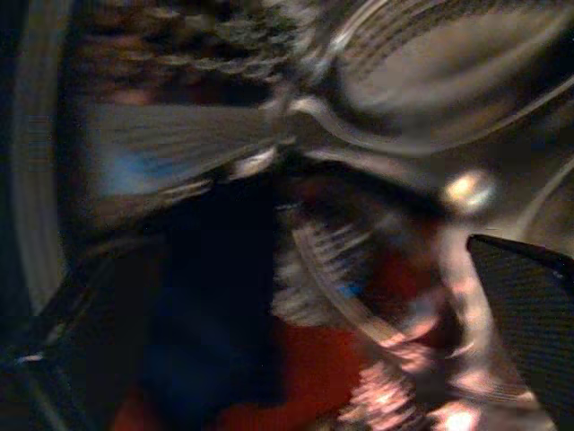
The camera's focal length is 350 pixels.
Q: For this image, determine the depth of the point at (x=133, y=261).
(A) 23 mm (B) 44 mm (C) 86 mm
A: (C) 86 mm
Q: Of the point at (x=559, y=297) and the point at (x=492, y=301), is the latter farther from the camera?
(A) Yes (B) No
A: (A) Yes
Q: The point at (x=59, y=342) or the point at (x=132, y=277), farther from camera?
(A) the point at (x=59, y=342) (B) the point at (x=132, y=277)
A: (B) the point at (x=132, y=277)
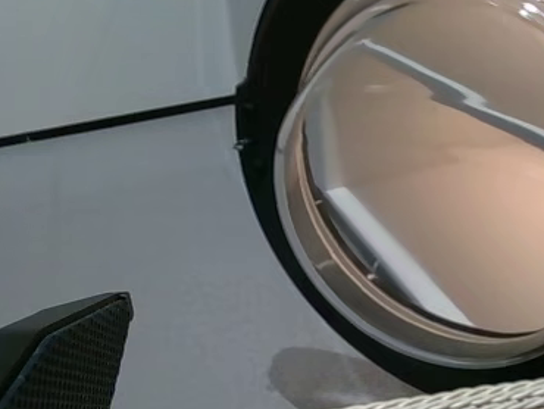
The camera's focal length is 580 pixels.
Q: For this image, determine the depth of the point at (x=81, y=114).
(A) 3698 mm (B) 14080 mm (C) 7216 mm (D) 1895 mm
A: (D) 1895 mm
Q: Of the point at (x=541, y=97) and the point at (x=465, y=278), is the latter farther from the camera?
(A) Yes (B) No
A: (A) Yes
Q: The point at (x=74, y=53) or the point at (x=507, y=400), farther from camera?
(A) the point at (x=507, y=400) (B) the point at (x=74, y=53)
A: (B) the point at (x=74, y=53)
